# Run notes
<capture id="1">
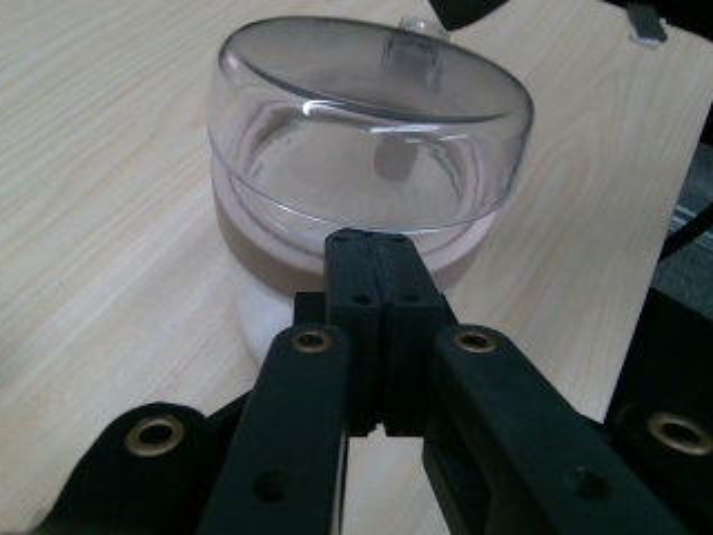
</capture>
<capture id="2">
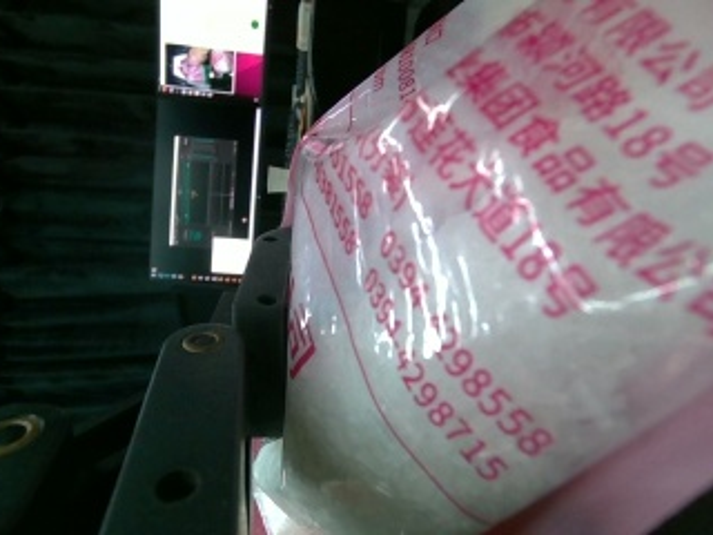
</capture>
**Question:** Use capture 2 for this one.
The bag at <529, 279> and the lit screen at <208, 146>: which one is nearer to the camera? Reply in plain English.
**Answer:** Comparing the bag at <529, 279> with the lit screen at <208, 146>, the nearer to the camera is the bag.

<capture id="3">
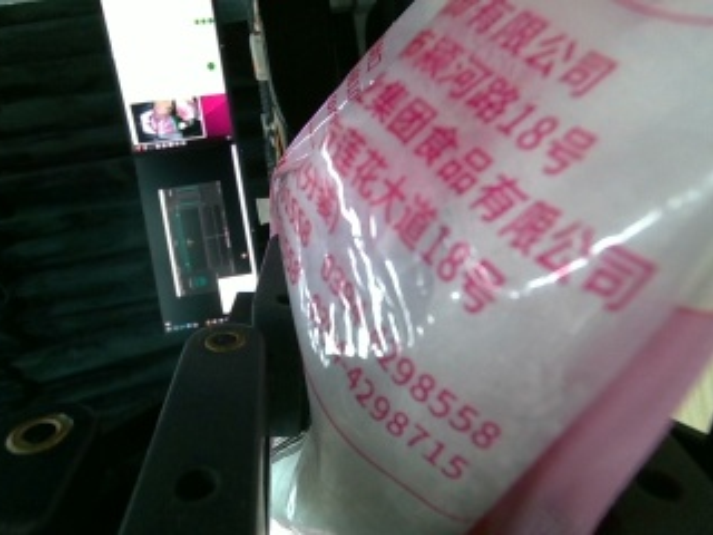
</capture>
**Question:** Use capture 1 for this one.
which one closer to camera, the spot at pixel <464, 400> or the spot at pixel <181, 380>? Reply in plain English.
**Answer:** Of the spot at pixel <464, 400> and the spot at pixel <181, 380>, the one in front from the camera's view is the spot at pixel <464, 400>.

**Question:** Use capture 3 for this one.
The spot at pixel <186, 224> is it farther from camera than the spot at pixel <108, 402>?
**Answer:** No

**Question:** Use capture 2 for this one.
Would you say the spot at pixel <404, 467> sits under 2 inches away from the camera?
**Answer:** No

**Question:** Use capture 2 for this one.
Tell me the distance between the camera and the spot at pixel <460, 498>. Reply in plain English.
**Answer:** In camera coordinates, the spot at pixel <460, 498> has a depth of 2.6 inches.

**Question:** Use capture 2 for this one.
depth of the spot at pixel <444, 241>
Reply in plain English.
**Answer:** The distance from the camera to the spot at pixel <444, 241> is 2.6 inches.

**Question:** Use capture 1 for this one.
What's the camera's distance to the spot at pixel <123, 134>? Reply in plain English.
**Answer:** Measured from the camera, the spot at pixel <123, 134> is 10.1 inches away.

